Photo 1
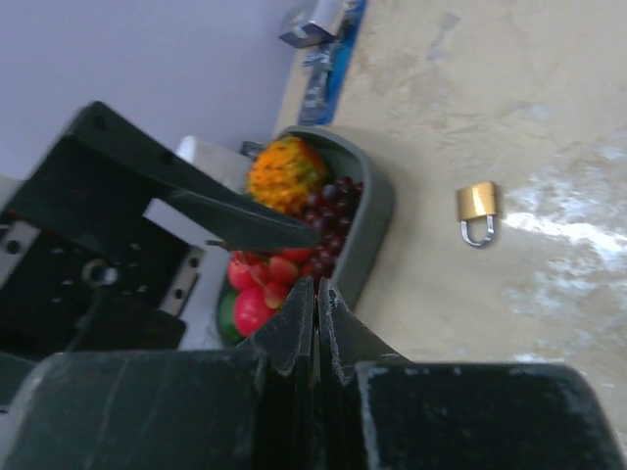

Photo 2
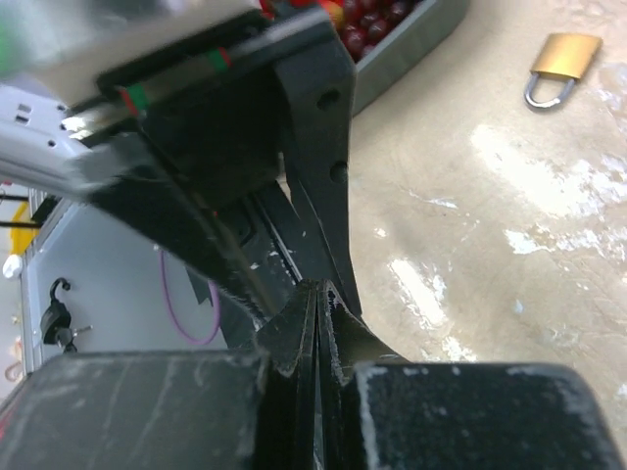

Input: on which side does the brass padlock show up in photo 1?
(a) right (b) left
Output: a
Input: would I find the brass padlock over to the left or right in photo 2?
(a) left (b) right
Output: b
